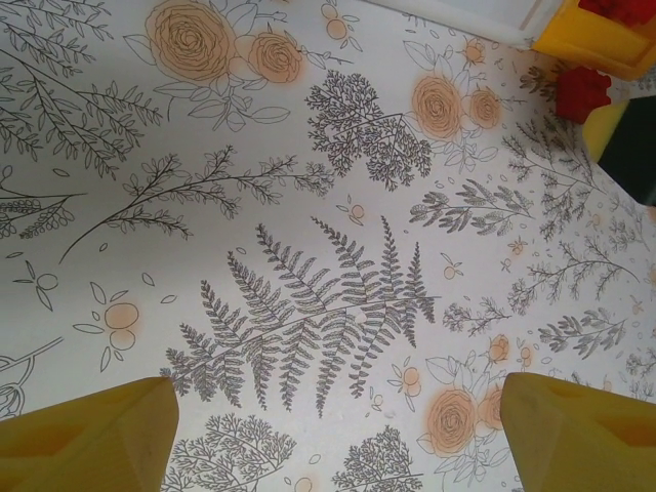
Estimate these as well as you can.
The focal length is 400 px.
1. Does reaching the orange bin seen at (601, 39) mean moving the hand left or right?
right
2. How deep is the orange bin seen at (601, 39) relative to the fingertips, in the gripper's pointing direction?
229 mm
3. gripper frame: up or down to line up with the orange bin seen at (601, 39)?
up
